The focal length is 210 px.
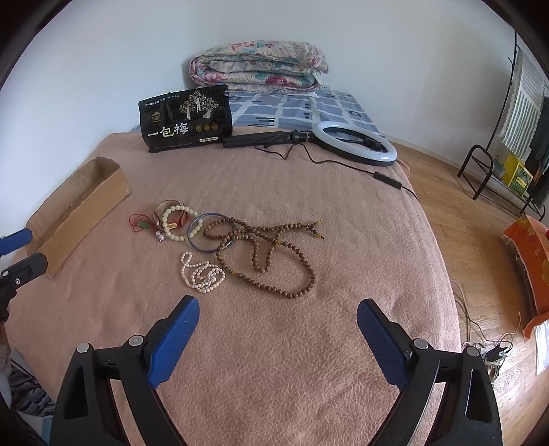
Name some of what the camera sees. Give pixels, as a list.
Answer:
- pearl strand [202,273]

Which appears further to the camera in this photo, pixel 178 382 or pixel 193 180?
pixel 193 180

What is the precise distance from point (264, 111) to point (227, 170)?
0.472m

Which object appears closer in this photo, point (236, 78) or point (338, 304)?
point (338, 304)

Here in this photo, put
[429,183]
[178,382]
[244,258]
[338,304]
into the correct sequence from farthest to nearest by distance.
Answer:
[429,183] → [244,258] → [338,304] → [178,382]

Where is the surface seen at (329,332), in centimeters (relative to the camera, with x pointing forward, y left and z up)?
(21.5, -6.0, -10.5)

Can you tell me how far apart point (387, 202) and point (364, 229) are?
0.354 feet

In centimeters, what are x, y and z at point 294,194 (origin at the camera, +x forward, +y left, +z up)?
(36.2, -3.2, 7.6)

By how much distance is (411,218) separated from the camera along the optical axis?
348 millimetres

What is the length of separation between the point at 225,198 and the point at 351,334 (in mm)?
281

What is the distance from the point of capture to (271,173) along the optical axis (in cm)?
40.2

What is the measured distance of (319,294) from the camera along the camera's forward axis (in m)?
0.246

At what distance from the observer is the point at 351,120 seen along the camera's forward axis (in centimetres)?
74.4

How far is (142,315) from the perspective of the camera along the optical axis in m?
0.208

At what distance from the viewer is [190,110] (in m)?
0.410

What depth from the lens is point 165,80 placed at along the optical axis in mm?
725

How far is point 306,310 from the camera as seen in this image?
0.231 m

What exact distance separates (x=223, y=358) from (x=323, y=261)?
17.3cm
